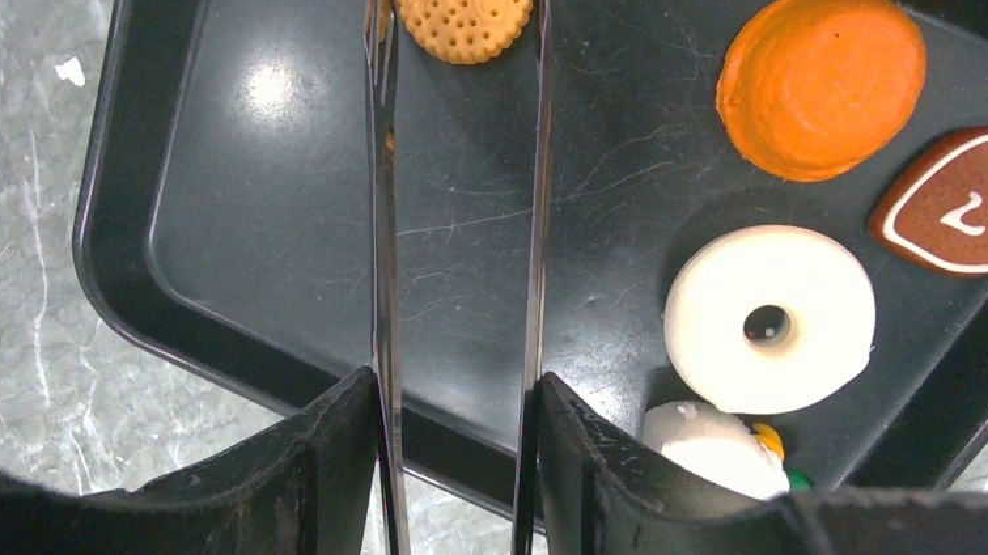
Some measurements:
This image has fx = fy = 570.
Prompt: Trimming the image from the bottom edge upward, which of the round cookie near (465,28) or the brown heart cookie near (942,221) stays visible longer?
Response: the round cookie

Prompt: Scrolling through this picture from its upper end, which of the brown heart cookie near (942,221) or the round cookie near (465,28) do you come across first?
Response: the round cookie

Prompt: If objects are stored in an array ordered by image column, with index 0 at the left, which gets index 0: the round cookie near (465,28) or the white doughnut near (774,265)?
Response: the round cookie

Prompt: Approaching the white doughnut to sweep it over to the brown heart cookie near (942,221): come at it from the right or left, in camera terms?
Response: left

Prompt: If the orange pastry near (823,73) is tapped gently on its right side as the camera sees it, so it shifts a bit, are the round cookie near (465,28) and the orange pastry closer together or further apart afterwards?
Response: closer together

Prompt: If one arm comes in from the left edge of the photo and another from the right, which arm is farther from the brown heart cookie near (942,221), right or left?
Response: left

